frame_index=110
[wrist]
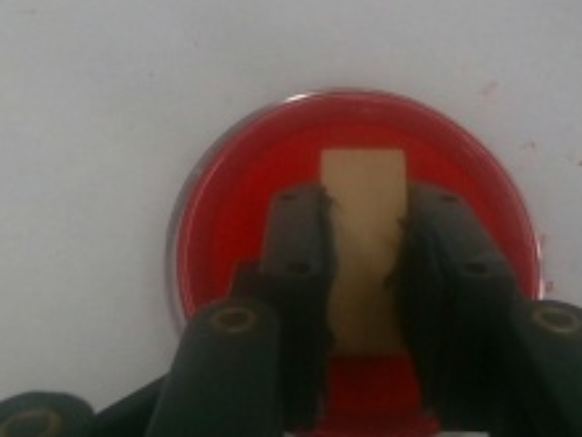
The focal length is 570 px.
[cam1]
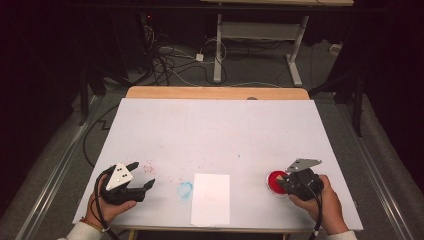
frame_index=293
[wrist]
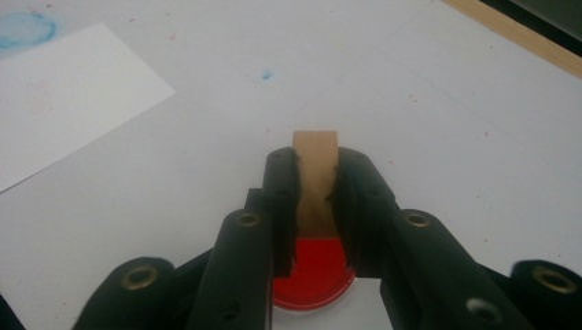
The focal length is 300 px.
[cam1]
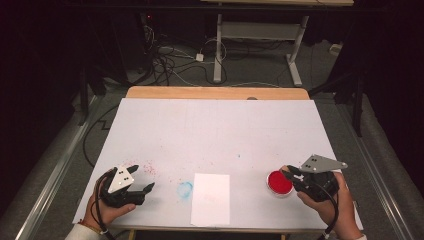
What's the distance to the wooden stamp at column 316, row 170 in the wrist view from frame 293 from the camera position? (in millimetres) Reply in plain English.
Estimated at 103 mm.

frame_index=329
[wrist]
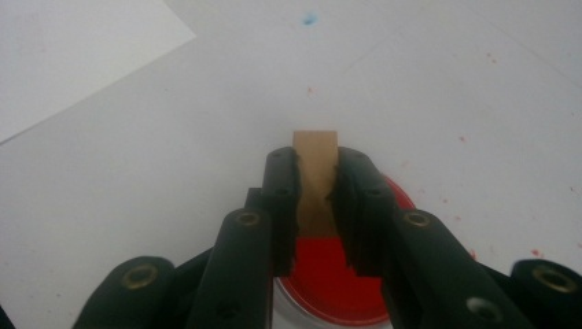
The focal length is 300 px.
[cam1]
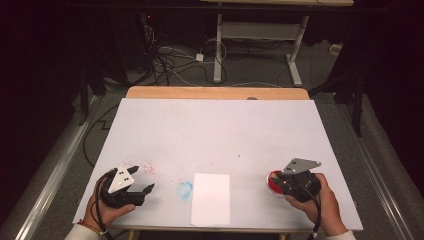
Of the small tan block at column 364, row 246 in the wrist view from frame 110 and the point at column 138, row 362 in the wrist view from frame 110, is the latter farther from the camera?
yes

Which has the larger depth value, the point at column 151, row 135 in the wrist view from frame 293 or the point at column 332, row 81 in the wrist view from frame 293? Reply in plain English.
The point at column 332, row 81 in the wrist view from frame 293 is deeper.

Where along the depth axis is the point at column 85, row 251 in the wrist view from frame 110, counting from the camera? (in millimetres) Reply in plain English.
About 131 mm from the camera.

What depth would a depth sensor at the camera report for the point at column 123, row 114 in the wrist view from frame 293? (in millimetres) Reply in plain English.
Maybe 223 mm.

